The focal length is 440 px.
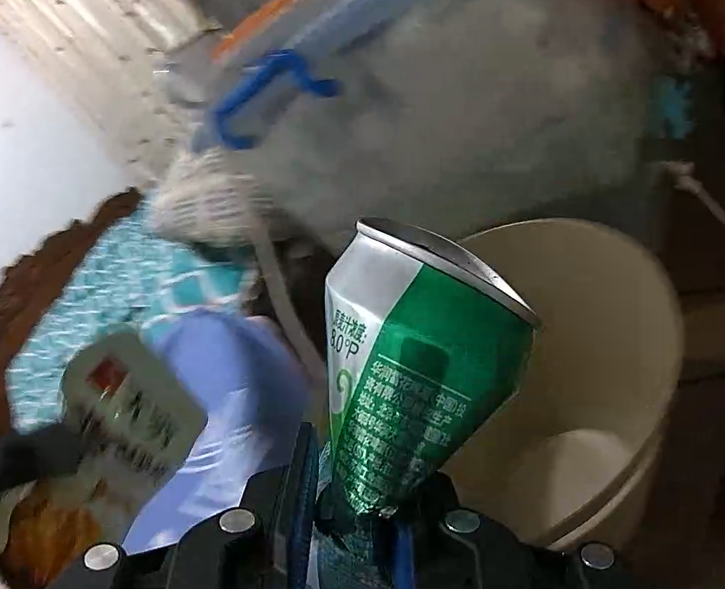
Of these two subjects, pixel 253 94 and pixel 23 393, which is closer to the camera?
pixel 253 94

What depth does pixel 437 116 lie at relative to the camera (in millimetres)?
310

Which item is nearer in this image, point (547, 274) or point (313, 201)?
point (547, 274)

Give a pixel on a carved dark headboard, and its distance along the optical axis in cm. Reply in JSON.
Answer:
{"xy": [62, 247], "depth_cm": 198.9}

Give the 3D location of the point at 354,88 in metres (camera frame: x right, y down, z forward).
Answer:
(-0.005, -0.162, 0.319)

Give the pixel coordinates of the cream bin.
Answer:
(620, 333)

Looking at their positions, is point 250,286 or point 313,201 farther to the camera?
point 250,286

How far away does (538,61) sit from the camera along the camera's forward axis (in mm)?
245

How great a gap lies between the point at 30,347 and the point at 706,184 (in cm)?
251.3

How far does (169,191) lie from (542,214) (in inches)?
22.25

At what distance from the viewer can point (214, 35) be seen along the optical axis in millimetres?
414

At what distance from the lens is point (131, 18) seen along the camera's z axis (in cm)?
124.9

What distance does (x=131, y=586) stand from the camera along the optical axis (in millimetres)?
58

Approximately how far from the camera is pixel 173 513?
0.274 meters

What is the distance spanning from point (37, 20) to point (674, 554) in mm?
2803

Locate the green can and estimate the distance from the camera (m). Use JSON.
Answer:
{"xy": [420, 376], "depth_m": 0.075}

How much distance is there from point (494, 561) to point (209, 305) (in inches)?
27.35

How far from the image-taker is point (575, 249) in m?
0.248

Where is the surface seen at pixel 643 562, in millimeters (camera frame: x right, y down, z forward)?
(222, 200, 242)

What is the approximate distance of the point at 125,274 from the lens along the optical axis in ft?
5.702
